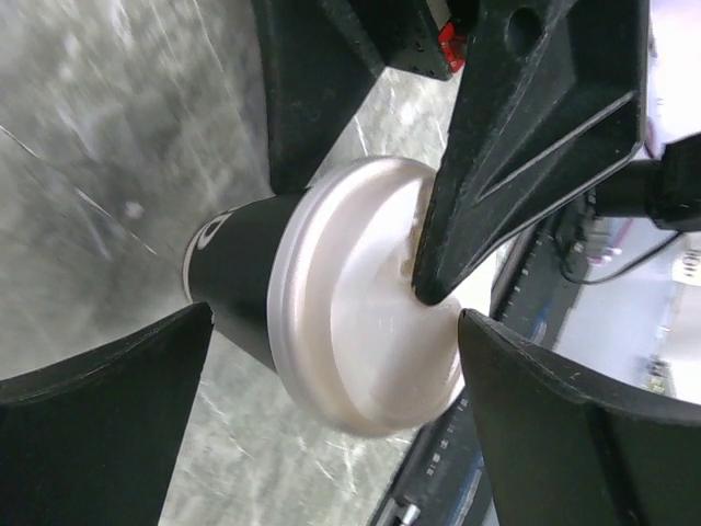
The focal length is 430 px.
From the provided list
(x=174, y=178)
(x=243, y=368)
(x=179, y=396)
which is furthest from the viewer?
(x=243, y=368)

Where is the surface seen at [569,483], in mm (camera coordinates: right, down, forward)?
(38, 38, 73)

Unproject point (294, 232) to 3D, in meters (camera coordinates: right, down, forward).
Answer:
(-0.014, -0.008, 0.108)

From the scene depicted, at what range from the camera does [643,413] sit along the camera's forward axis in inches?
2.51

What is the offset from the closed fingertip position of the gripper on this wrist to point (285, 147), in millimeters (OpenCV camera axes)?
(-21, -67, 30)

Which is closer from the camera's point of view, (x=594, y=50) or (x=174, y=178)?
(x=594, y=50)

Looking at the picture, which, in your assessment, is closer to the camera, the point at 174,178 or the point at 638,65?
the point at 638,65

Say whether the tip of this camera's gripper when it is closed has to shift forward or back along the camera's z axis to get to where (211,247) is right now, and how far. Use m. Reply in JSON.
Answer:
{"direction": "forward", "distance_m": 0.020}

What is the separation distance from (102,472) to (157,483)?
0.094ft

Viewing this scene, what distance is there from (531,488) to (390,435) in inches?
1.91

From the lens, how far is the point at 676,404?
0.072 metres

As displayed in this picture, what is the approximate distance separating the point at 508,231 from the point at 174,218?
5.66 inches

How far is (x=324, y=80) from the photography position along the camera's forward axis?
178mm

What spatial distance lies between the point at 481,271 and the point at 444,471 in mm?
269

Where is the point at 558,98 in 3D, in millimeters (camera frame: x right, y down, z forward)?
(57, -46, 116)

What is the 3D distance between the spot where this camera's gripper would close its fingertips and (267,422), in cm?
12.0

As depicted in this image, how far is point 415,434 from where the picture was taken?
0.331 m

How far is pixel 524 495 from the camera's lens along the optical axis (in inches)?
3.62

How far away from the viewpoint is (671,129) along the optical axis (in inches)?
26.75

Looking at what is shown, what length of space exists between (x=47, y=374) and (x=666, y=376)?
962mm

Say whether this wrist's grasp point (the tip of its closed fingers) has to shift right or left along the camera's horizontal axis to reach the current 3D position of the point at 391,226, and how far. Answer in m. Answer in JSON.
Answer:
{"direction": "right", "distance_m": 0.018}

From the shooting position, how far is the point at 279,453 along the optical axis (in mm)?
246

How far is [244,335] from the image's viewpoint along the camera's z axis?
14.8 centimetres

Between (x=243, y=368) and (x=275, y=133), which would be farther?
(x=243, y=368)

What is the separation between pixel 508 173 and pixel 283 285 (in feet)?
0.220

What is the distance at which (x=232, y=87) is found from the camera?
207 mm

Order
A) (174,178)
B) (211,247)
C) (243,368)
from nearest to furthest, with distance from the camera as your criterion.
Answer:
(211,247)
(174,178)
(243,368)
